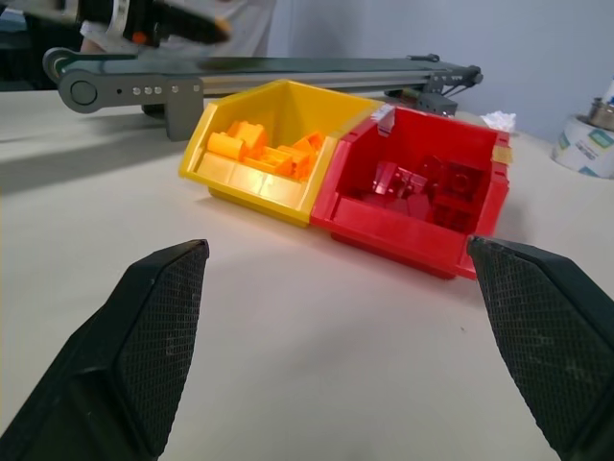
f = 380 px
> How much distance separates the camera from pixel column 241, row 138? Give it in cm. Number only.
32.3
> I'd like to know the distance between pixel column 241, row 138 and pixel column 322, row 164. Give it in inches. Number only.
3.3
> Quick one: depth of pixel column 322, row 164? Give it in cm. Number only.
28.3
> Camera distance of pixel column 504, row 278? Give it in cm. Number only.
8.6
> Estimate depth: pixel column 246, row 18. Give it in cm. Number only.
98.8
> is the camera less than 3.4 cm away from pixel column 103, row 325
no
